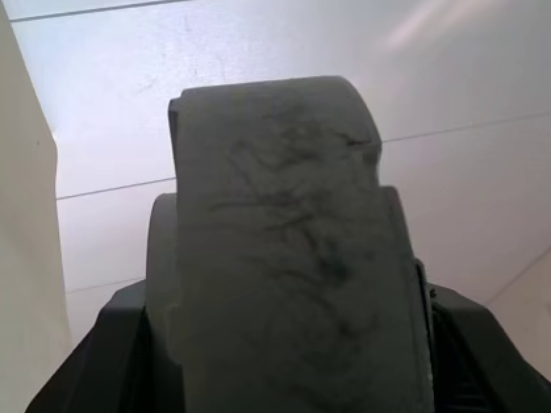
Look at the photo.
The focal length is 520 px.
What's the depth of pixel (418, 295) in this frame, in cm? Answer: 7.3cm
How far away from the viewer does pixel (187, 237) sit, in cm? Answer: 7.4cm
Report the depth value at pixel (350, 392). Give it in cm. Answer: 6.7cm
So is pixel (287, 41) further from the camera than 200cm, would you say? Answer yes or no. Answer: no
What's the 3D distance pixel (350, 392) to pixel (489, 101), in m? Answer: 1.034m
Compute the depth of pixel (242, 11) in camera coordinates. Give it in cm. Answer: 71.4cm
